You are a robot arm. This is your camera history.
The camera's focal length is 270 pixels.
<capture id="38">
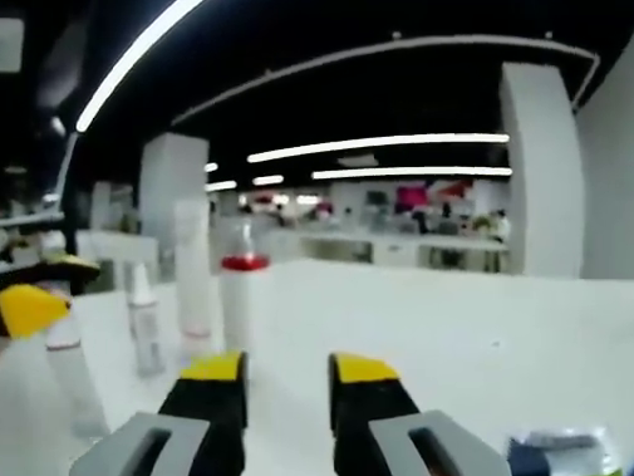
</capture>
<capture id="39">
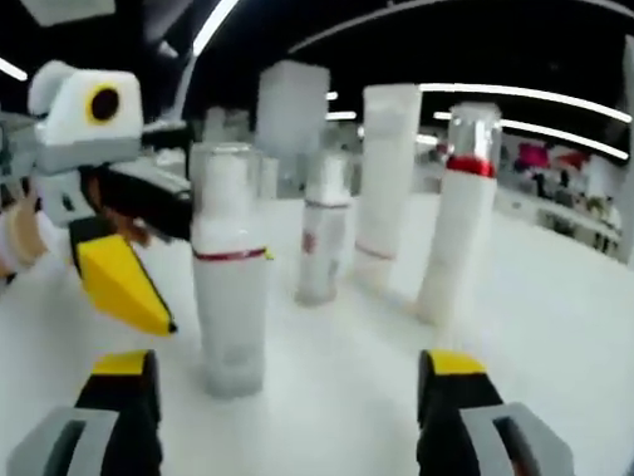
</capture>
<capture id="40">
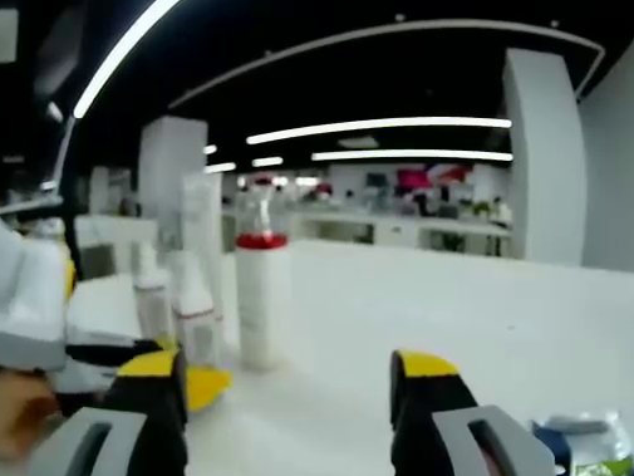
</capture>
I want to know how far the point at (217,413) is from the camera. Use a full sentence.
The camera sees the point at (217,413) at a depth of 17 cm.
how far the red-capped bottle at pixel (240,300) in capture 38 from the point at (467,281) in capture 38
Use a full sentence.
The distance separating the red-capped bottle at pixel (240,300) in capture 38 and the point at (467,281) in capture 38 is roughly 76 cm.
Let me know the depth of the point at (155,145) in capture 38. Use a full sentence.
Judging by eye, the point at (155,145) in capture 38 is 352 cm from the camera.
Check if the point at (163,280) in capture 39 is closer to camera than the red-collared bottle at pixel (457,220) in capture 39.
no
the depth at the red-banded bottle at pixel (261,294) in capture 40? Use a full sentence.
From the lens, the red-banded bottle at pixel (261,294) in capture 40 is about 22 cm away.
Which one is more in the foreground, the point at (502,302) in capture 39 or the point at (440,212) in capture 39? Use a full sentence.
Between the point at (502,302) in capture 39 and the point at (440,212) in capture 39, the one closer to the camera is the point at (440,212) in capture 39.
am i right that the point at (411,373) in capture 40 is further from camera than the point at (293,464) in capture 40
no
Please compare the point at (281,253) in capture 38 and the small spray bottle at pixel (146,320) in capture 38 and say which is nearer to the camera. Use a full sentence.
For the point at (281,253) in capture 38 versus the small spray bottle at pixel (146,320) in capture 38, closer to the camera is the small spray bottle at pixel (146,320) in capture 38.
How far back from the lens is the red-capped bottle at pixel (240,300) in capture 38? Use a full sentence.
The red-capped bottle at pixel (240,300) in capture 38 has a depth from the camera of 23 cm.
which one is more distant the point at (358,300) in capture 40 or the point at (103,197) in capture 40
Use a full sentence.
Looking at the point at (358,300) in capture 40 and the point at (103,197) in capture 40, the one further back is the point at (103,197) in capture 40.
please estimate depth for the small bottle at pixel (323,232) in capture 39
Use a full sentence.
The small bottle at pixel (323,232) in capture 39 lies at roughly 19 cm from the camera.
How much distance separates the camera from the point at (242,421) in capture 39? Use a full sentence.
The photo places the point at (242,421) in capture 39 at a depth of 11 cm.
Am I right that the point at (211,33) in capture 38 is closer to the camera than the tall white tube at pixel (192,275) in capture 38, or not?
no
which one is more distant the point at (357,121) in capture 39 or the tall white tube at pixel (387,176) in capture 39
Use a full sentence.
Of the point at (357,121) in capture 39 and the tall white tube at pixel (387,176) in capture 39, the one farther from the camera is the point at (357,121) in capture 39.
